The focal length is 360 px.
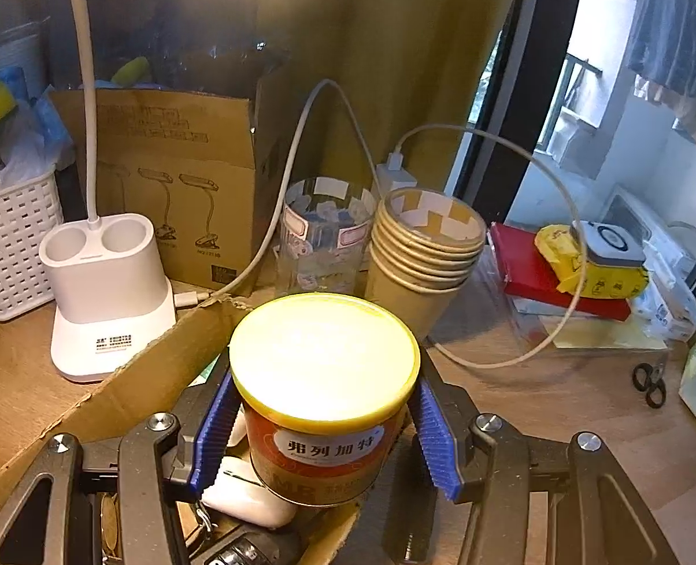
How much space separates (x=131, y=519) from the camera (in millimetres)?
46

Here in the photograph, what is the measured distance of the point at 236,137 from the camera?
0.186 m

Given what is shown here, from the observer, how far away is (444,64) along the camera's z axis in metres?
0.274

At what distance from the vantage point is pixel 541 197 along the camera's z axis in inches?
70.94

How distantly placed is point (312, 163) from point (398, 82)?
0.397 feet

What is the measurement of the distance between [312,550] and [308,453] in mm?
94

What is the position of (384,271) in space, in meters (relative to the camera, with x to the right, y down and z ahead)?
(0.023, -0.007, 0.222)

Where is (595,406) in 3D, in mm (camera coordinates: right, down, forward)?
(229, 117, 256)

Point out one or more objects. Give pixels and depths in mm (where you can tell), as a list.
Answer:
- glass jar (326, 234)
- brown carton (178, 171): 215 mm
- yellow lid (323, 361): 98 mm

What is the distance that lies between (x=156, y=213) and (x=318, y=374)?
21.4 cm

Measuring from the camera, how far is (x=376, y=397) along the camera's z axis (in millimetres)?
92

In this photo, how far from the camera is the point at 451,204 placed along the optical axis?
0.801 ft

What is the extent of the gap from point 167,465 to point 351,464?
5.5 cm

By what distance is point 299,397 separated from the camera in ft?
0.289

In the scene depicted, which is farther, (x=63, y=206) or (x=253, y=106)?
(x=63, y=206)

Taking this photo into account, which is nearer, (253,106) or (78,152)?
(253,106)

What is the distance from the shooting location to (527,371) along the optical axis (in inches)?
11.06

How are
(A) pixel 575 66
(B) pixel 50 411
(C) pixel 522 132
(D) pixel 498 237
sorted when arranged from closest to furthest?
(B) pixel 50 411 → (D) pixel 498 237 → (C) pixel 522 132 → (A) pixel 575 66
